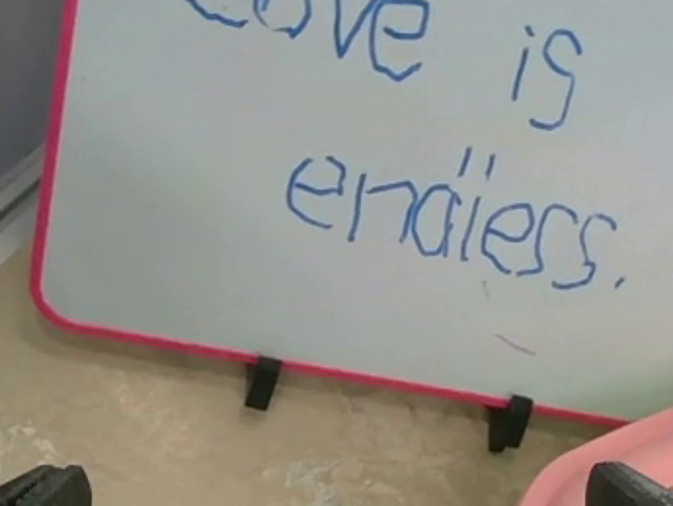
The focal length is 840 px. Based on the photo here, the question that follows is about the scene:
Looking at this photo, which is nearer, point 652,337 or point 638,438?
point 638,438

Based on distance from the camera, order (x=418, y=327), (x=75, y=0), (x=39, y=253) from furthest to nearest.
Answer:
(x=418, y=327)
(x=39, y=253)
(x=75, y=0)

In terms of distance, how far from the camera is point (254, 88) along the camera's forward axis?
417mm

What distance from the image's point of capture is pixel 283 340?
1.507 ft

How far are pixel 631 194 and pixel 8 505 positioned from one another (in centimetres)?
40.0

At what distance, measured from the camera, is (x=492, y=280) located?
0.462 meters

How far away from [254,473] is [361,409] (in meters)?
0.076

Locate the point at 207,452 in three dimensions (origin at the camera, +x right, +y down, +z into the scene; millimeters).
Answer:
(-70, 109, 453)

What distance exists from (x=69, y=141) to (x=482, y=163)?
0.205 meters

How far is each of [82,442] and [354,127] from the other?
0.215 m

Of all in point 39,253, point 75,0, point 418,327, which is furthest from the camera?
point 418,327

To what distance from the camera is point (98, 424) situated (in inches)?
17.50

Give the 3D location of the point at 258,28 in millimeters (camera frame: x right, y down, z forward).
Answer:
(-36, -104, 409)

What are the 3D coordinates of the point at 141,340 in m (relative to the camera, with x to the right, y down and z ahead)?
(-0.104, 0.048, 0.451)

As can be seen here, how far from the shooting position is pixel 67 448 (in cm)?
43.4

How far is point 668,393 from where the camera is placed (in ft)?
1.638

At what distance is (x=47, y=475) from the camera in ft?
0.431

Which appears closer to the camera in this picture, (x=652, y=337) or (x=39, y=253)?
(x=39, y=253)

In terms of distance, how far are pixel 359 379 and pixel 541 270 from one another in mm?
119

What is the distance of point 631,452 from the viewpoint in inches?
16.52

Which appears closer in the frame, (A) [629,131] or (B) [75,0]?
(B) [75,0]

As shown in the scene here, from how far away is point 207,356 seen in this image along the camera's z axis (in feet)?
1.507

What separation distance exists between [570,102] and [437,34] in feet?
0.255
